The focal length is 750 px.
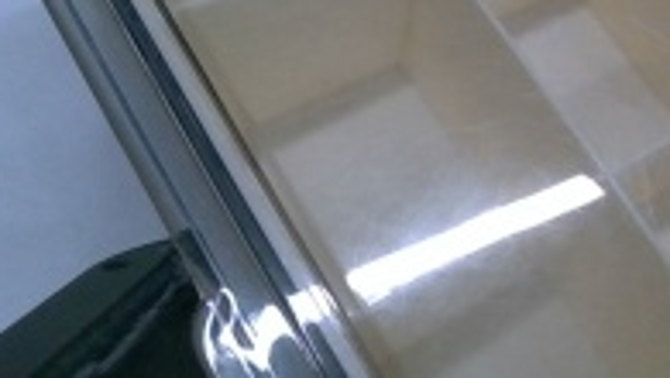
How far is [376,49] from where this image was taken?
7.07 inches

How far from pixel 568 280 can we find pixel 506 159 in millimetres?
30

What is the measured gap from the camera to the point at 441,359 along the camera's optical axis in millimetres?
160

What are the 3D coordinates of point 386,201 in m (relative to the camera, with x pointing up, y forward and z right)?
(-0.003, 0.176, 0.013)

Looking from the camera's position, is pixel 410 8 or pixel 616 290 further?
pixel 410 8

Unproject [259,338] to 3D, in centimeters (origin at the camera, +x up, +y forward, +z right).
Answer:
(-1.6, 8.0, -0.7)

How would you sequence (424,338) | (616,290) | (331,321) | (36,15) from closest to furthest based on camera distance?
(331,321)
(616,290)
(424,338)
(36,15)

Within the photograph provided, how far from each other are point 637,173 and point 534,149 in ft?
0.070

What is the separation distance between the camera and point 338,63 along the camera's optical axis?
0.178 m

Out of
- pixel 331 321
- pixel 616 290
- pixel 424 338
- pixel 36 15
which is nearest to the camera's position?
pixel 331 321

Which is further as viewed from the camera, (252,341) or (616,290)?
(616,290)

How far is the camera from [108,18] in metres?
0.092

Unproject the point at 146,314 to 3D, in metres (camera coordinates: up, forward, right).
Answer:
(-0.013, 0.081, -0.018)

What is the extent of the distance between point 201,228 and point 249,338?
1.3cm

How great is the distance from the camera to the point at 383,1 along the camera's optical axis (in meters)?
0.164

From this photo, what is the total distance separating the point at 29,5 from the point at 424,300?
11.9 centimetres

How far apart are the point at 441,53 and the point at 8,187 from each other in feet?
0.326

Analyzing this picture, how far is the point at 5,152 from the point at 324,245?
74 mm

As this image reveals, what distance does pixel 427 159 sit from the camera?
7.09 inches

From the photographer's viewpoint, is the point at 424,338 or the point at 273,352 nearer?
the point at 273,352

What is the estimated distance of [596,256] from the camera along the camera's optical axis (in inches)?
5.61

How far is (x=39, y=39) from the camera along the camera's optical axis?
19.6 cm

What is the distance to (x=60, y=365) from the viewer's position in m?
0.069
